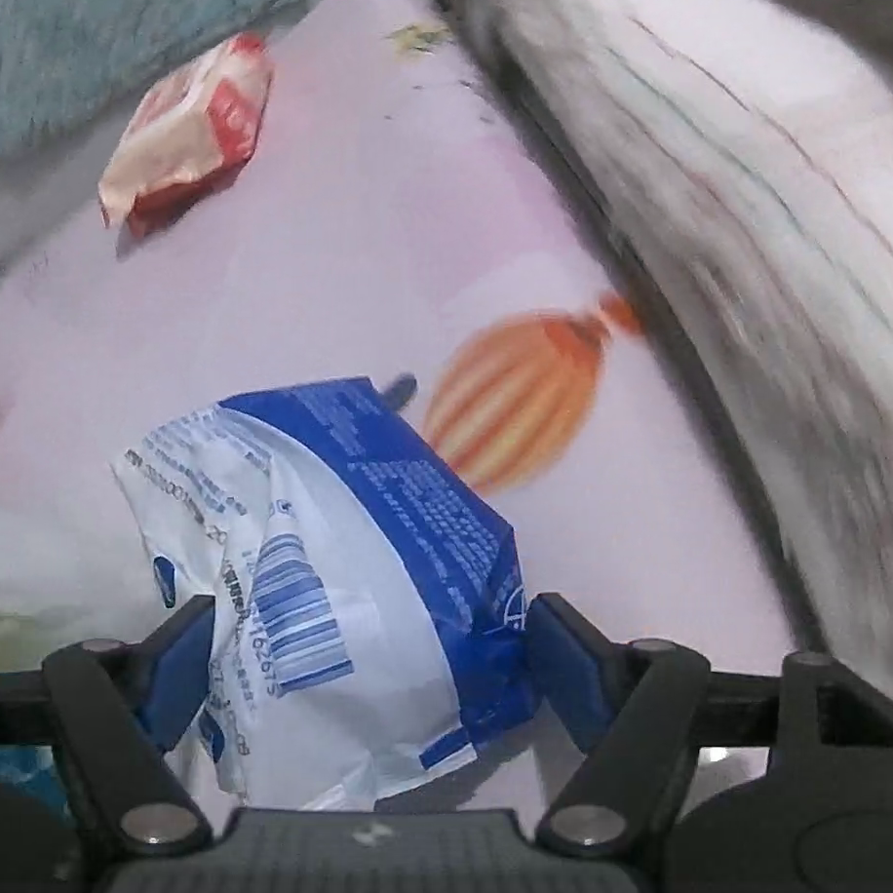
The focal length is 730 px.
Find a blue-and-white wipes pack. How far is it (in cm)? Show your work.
Location: (344, 565)
Endpoints: (213, 630), (513, 535)
Span in pixels = sqrt((513 - 213)**2 + (630 - 535)**2) = 315 px
Real span ~ 6.1 cm
Depth = focal length * real span / span in pixels = 730 * 6.1 / 315 = 14.1 cm
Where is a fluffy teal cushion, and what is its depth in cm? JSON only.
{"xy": [2, 11], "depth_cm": 133.2}
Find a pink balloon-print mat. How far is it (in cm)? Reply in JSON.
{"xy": [363, 234], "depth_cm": 32.7}
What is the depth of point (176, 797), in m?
0.06
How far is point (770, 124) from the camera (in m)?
0.17
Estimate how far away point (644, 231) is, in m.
0.22
